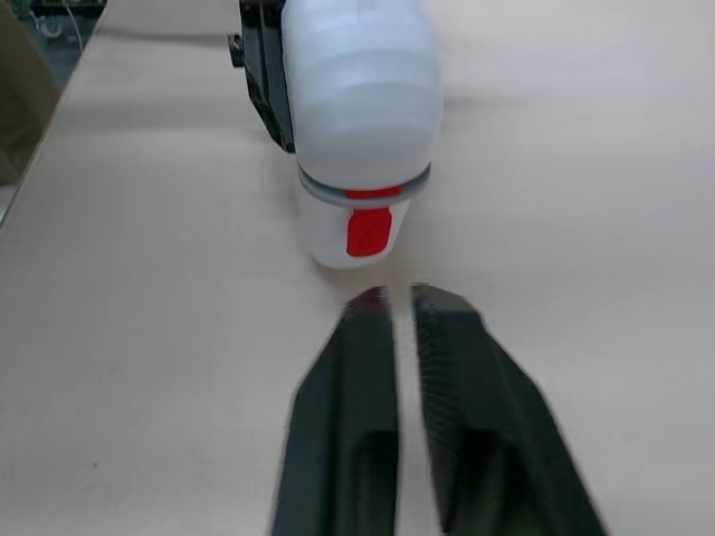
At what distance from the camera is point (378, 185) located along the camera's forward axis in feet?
0.416

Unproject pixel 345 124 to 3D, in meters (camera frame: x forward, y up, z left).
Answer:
(0.112, 0.036, 0.004)

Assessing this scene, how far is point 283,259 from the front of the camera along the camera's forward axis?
19.0cm

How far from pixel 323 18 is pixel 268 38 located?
5.7 centimetres

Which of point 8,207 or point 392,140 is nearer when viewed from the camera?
point 392,140

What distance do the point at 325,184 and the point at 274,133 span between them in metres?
0.043

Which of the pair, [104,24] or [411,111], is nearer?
[411,111]

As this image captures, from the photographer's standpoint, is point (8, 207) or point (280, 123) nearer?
point (280, 123)

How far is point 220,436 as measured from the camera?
14.6cm

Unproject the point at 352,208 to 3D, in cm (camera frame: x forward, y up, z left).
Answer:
(13.4, 1.8, 0.3)

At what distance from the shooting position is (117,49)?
0.946ft

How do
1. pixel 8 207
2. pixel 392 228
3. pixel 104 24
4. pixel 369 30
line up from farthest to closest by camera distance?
1. pixel 104 24
2. pixel 8 207
3. pixel 392 228
4. pixel 369 30

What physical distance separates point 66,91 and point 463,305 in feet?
0.946

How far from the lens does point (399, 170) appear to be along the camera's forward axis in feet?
0.405

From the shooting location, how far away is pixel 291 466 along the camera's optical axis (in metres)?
0.060

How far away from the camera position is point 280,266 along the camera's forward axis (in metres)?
0.187

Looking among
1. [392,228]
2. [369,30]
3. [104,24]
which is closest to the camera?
[369,30]

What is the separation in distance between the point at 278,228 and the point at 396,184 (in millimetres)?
87

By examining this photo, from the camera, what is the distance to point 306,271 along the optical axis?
7.30 inches

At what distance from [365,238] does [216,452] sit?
87mm

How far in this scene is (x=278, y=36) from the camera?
0.163 metres

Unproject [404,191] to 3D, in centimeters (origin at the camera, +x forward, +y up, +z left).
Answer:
(13.2, 2.3, -1.3)
